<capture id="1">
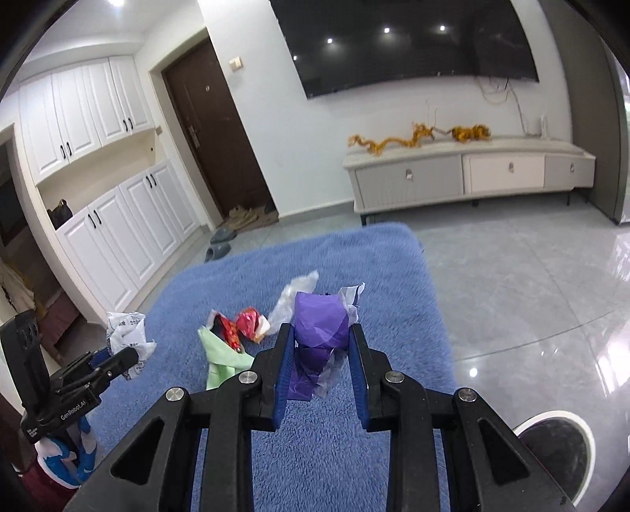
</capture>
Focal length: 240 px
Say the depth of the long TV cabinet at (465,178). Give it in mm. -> 1073 millimeters
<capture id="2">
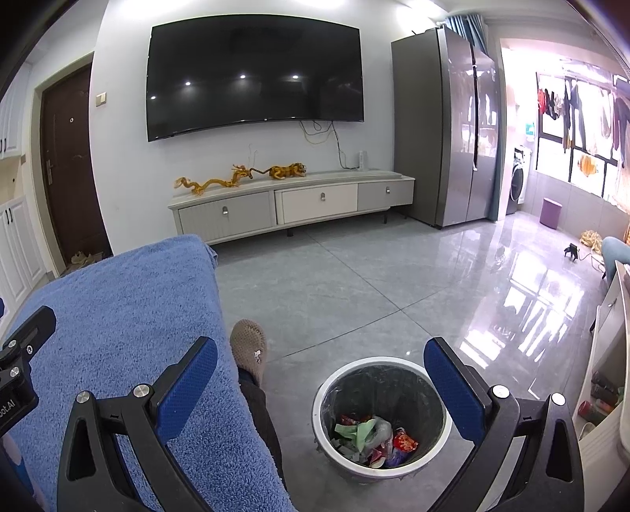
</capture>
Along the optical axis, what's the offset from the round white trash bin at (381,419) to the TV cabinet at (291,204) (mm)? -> 1040 millimeters
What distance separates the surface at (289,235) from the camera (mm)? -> 1685 millimeters
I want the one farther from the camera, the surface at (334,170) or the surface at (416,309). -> The surface at (334,170)
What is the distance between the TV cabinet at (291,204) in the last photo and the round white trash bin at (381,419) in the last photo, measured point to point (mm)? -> 1308 millimeters
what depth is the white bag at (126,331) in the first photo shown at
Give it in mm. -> 174 millimeters
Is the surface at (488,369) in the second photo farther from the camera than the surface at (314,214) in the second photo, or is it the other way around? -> The surface at (314,214) in the second photo
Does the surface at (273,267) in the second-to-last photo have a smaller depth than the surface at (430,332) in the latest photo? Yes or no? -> Yes
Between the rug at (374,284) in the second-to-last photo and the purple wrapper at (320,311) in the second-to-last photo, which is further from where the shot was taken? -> The rug
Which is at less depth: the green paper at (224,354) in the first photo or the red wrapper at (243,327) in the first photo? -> The green paper
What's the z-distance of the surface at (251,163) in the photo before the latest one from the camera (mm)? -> 2134 millimeters
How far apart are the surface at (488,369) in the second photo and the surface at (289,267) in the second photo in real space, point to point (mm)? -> 1076 millimeters
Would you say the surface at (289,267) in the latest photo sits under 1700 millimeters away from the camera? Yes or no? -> Yes
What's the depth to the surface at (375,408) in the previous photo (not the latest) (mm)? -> 66 millimeters
